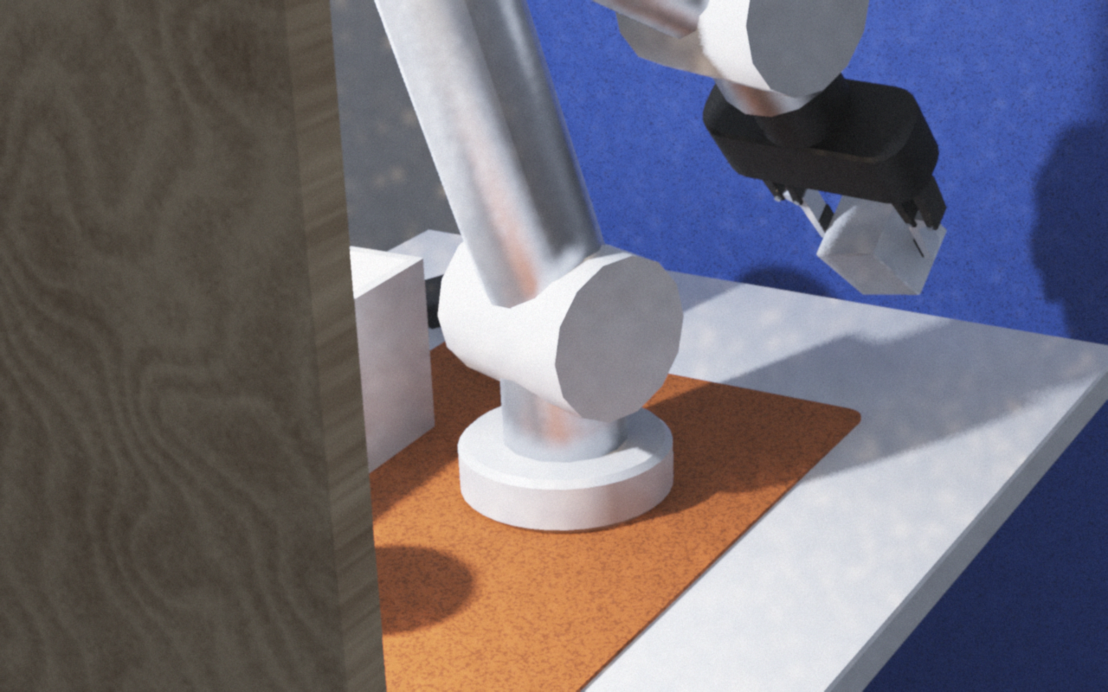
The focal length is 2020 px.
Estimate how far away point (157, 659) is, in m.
0.69
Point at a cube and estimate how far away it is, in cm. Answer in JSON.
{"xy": [875, 249], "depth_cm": 136.1}
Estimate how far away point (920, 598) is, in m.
1.14
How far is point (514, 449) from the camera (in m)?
1.23
